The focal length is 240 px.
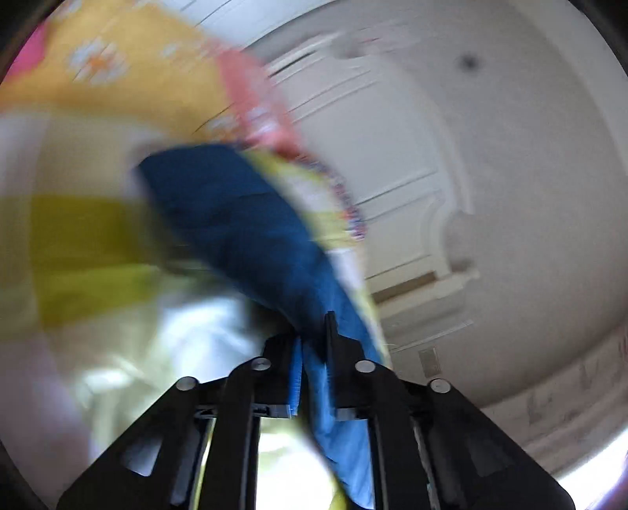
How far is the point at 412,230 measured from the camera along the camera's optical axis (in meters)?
1.109

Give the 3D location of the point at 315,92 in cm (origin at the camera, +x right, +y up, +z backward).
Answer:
(-0.1, 95.1, -113.8)

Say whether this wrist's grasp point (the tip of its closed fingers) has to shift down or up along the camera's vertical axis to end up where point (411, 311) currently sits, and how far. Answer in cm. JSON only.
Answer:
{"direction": "down", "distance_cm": 22.8}

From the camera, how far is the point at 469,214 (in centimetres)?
101.6

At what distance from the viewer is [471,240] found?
3.373 ft

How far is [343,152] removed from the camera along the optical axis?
115.1 centimetres

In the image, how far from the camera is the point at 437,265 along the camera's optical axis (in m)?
1.086

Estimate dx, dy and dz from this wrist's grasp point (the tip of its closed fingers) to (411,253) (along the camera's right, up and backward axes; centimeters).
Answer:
(46.9, 7.0, -99.5)

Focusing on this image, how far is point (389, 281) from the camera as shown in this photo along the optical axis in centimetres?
117.6

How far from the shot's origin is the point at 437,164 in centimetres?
100.4

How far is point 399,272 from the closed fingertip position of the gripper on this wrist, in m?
1.105

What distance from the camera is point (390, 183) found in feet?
3.621

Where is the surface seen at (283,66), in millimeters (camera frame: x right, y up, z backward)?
(-201, 1237, -1167)

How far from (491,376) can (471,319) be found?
16.21 inches

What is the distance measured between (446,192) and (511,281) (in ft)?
1.949

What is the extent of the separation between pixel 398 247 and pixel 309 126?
2.625ft

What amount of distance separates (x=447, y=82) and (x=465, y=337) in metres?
1.420

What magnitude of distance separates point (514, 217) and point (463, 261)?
393mm

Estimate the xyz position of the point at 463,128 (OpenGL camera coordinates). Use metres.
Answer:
(0.777, 0.692, -0.957)

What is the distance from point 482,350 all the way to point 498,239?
60.3 cm

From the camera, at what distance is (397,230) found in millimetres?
1134
